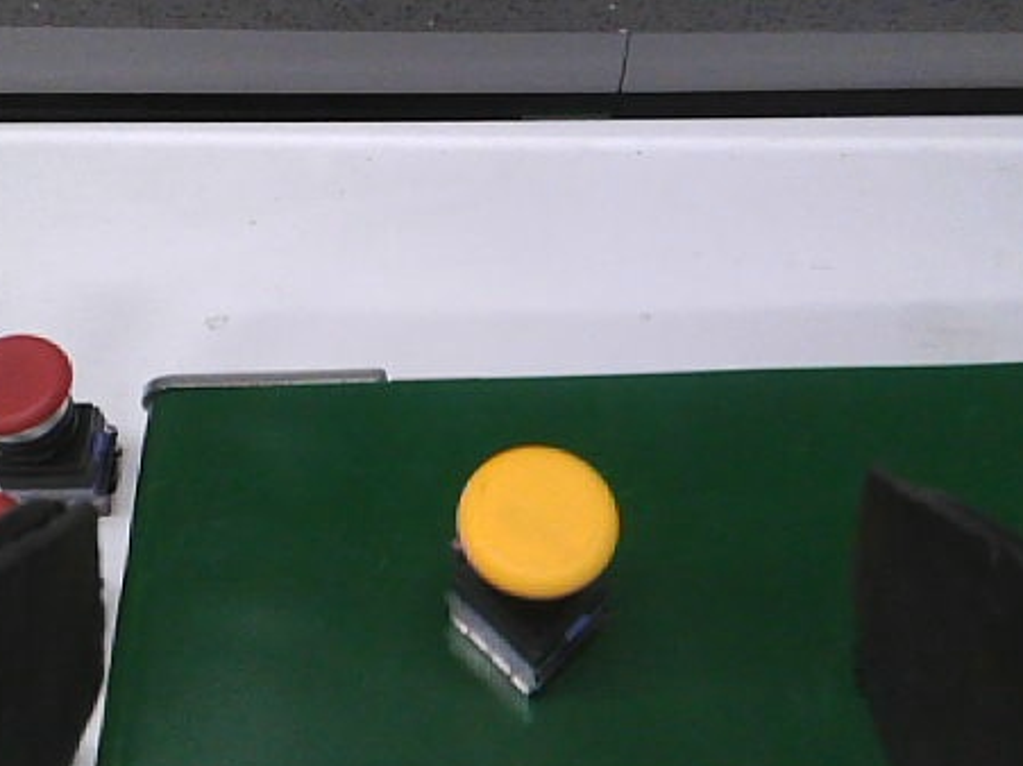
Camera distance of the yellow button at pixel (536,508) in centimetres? 27.8 cm.
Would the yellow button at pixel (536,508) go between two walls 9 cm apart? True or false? True.
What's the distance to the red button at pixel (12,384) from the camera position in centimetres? 35.6 cm.
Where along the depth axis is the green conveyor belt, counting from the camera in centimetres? 30.4 cm.
